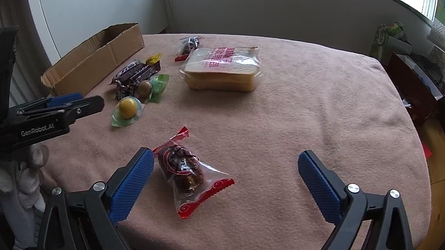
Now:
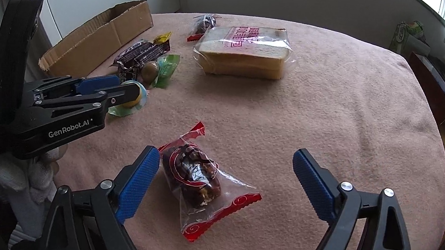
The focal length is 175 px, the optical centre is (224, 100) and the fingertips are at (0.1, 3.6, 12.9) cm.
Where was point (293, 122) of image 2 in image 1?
[261, 124]
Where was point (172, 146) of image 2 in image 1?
[164, 147]
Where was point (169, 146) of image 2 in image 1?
[162, 147]
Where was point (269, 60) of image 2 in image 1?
[241, 76]
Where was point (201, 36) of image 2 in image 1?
[186, 57]
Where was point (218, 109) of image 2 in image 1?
[200, 117]
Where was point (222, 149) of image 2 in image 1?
[204, 148]
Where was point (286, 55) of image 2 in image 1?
[256, 71]
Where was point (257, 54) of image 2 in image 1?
[231, 72]
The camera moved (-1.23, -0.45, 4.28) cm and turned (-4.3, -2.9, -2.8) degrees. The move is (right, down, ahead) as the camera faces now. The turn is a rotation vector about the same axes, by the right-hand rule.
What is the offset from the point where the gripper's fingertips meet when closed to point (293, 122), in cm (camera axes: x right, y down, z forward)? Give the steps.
In image 1: (261, 124)
Lens distortion: too large to triangulate
Estimated depth ≈ 15.4 cm
Right of the camera ≈ 6.4 cm
Down from the camera ≈ 2.0 cm
Offset = (right, down, depth) - fingertips = (6.4, 2.0, 15.4) - (0.1, 3.6, 12.9) = (6.3, -1.6, 2.5) cm
Between the fingers? no
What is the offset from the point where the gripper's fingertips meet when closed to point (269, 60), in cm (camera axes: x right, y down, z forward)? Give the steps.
In image 1: (241, 76)
Lens distortion: too large to triangulate
Estimated depth ≈ 17.7 cm
Right of the camera ≈ 4.7 cm
Down from the camera ≈ -4.2 cm
Offset = (right, down, depth) - fingertips = (4.7, -4.2, 17.7) - (0.1, 3.6, 12.9) = (4.6, -7.8, 4.8) cm
Between the fingers? no
